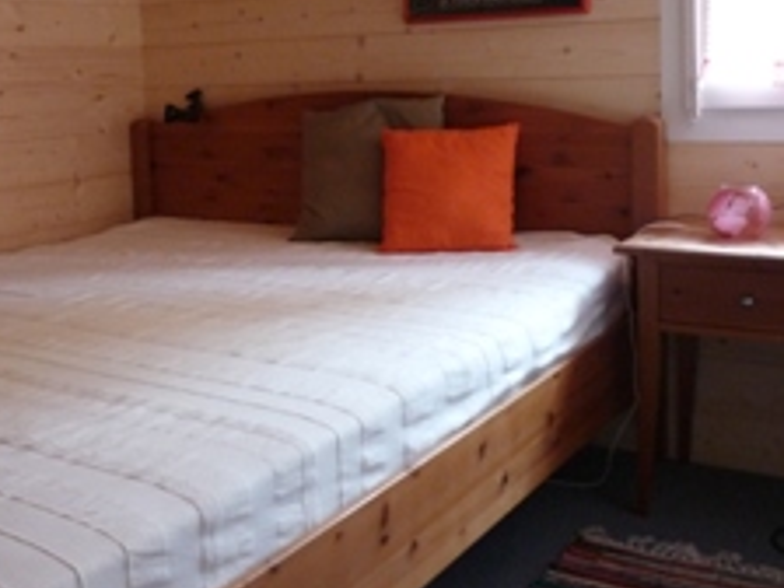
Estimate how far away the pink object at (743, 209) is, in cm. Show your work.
Edge pixels: (707, 213), (772, 213)
Real span ≈ 15.2 cm
Span in pixels = 772 - 707 = 65 px
Focal length ≈ 1040 px
Depth = focal length × real span / span in pixels = 1040 × 15.2 / 65 = 243.2 cm
